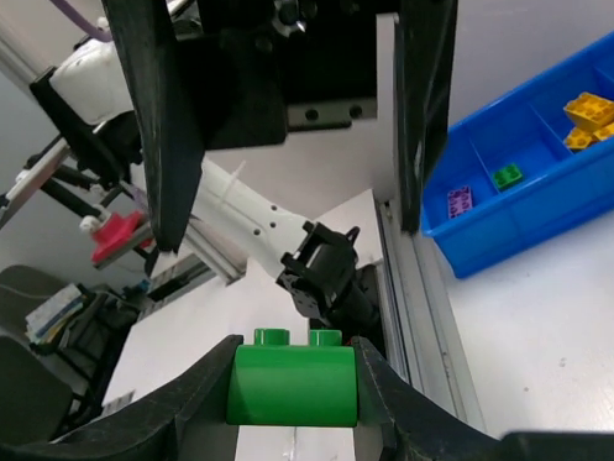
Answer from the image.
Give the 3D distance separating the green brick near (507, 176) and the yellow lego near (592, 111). Roughly 11.4 centimeters.
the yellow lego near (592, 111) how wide Roughly 4.1 centimeters.
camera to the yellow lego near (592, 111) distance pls Roughly 55.2 centimeters.
